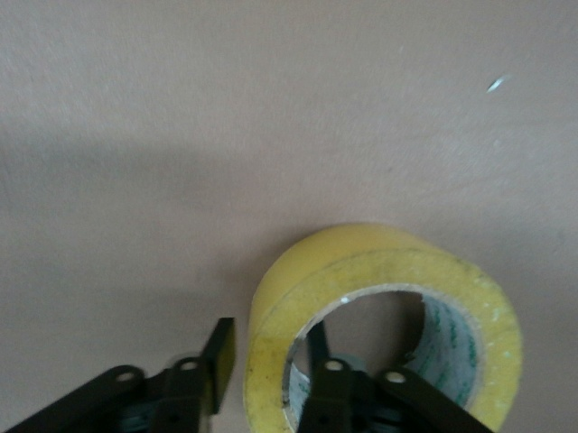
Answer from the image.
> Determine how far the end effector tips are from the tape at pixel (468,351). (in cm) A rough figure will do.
9
